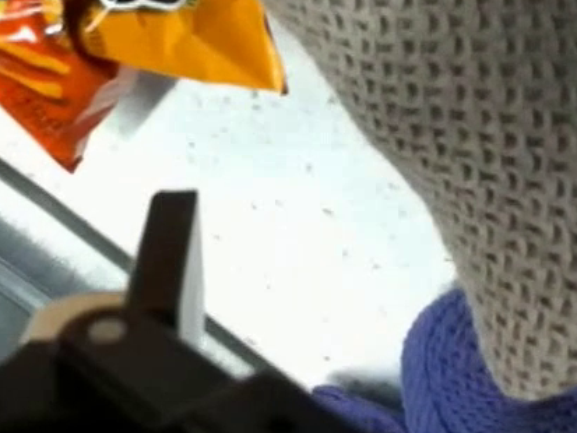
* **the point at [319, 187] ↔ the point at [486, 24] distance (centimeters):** 12
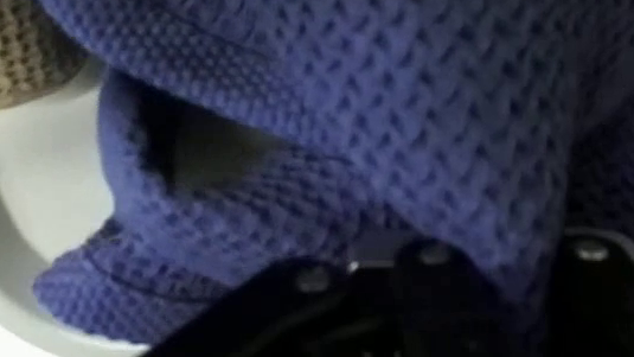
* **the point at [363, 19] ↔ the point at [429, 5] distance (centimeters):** 1
